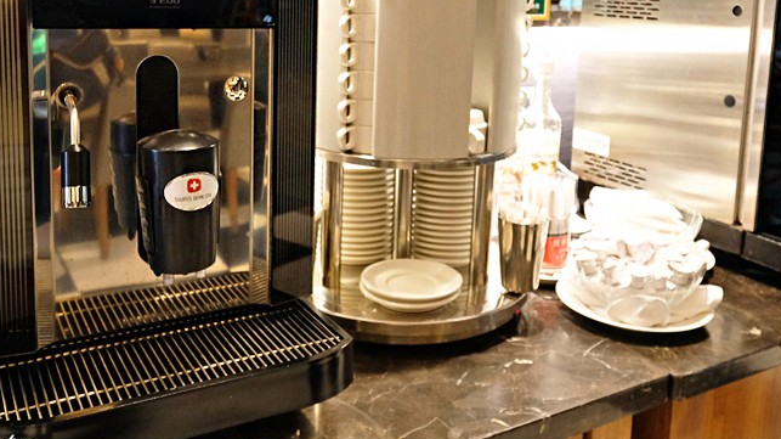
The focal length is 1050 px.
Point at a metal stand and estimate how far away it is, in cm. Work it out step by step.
Position in the image: (475, 274)
Endpoints: (322, 206), (511, 318)
Span in pixels = √((511 - 322)² + (318 - 206)²) = 220 px
True span ≈ 32.6 cm
Depth = focal length × true span / span in pixels = 1050 × 32.6 / 220 = 155.6 cm
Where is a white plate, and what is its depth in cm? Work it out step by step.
Position in the image: (609, 321)
Endpoints: (556, 296), (702, 327)
Span in pixels = √((702 - 556)² + (327 - 296)²) = 149 px
True span ≈ 23.1 cm
Depth = focal length × true span / span in pixels = 1050 × 23.1 / 149 = 162.8 cm
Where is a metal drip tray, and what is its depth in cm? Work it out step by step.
Position in the image: (147, 304)
Endpoints: (55, 321), (247, 287)
Span in pixels = √((247 - 55)² + (321 - 287)²) = 195 px
True span ≈ 24.2 cm
Depth = focal length × true span / span in pixels = 1050 × 24.2 / 195 = 130.3 cm
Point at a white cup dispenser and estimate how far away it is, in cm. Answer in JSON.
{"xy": [416, 71], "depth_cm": 147.2}
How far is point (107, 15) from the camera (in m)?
1.217
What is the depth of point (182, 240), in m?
1.219
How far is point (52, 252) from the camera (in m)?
1.234
